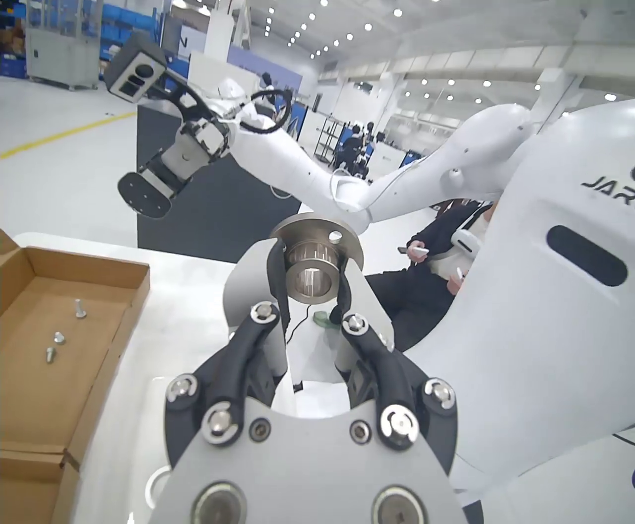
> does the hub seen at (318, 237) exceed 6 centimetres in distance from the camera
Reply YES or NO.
YES.
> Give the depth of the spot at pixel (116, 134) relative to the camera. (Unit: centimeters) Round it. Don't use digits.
Two hundred ninety-six centimetres.
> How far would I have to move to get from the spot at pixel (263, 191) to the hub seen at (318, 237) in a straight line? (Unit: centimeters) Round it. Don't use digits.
One hundred eight centimetres.
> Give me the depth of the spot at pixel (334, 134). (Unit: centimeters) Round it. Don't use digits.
Five hundred fifty centimetres.
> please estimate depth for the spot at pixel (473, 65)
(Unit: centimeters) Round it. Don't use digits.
Five hundred eighteen centimetres.
